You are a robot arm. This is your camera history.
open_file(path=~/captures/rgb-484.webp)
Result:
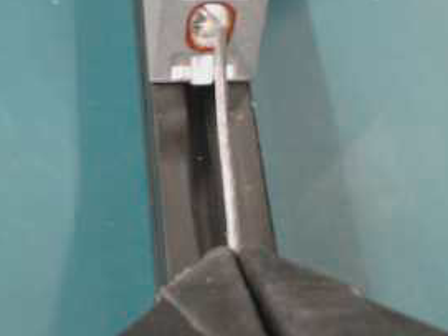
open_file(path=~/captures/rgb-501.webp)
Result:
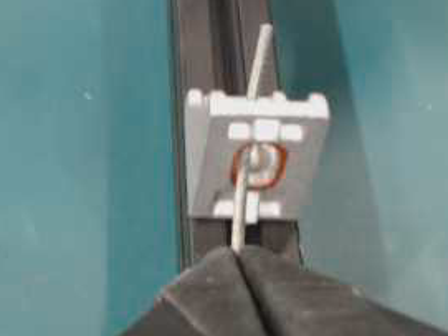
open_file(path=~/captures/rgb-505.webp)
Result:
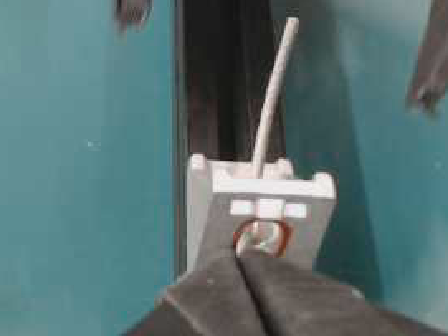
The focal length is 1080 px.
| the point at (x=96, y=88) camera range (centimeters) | 27 |
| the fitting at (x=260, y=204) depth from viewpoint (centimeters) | 17 |
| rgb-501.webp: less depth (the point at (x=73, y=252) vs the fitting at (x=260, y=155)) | fitting at (x=260, y=155) |
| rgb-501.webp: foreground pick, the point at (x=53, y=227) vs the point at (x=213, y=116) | point at (x=213, y=116) |
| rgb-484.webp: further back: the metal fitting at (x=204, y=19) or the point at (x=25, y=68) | point at (x=25, y=68) |
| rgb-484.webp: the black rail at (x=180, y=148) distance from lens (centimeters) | 20 |
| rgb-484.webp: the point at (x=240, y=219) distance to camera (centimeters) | 19 |
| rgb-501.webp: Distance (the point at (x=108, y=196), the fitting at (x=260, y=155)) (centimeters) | 7 |
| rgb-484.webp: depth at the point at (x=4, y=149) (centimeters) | 24 |
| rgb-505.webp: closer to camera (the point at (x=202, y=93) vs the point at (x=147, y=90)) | point at (x=202, y=93) |
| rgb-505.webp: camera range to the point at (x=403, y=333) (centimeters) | 11 |
